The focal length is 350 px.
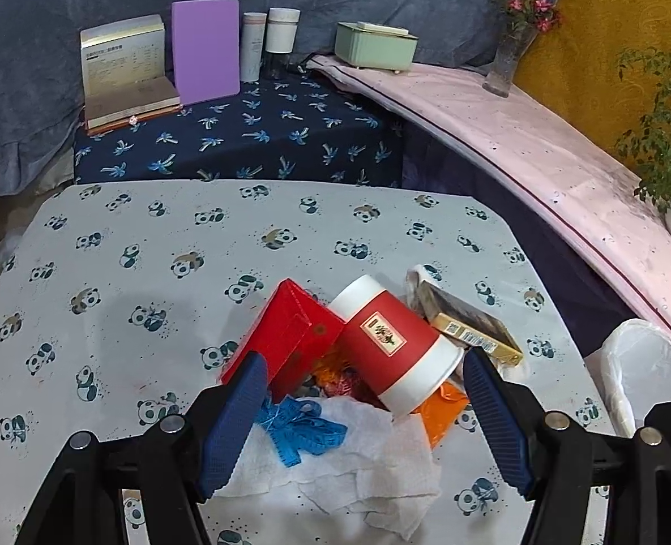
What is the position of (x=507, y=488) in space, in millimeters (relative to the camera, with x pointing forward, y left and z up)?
(213, -132, -175)

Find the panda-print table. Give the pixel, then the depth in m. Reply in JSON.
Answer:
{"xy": [135, 254], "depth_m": 0.327}

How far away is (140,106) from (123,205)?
332 millimetres

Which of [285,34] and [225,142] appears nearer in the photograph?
[225,142]

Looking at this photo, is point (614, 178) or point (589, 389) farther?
point (614, 178)

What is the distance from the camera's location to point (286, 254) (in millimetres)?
357

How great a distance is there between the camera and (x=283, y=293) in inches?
8.12

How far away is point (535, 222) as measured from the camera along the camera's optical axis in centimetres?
60.5

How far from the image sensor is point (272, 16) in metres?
0.705

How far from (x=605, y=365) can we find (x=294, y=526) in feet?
1.144

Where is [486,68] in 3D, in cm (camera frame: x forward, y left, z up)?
(107.8, -56.5, 78.2)

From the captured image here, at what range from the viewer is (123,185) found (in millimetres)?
406

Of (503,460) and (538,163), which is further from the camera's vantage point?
(538,163)

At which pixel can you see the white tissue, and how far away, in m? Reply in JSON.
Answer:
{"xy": [362, 464], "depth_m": 0.207}

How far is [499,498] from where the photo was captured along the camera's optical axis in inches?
8.18

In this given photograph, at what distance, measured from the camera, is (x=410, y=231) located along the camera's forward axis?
1.351 feet

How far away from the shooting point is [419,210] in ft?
1.462

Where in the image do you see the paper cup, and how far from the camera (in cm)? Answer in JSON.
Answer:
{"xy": [398, 342], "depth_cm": 21.0}

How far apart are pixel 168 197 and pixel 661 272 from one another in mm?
789

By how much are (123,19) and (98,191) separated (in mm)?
509
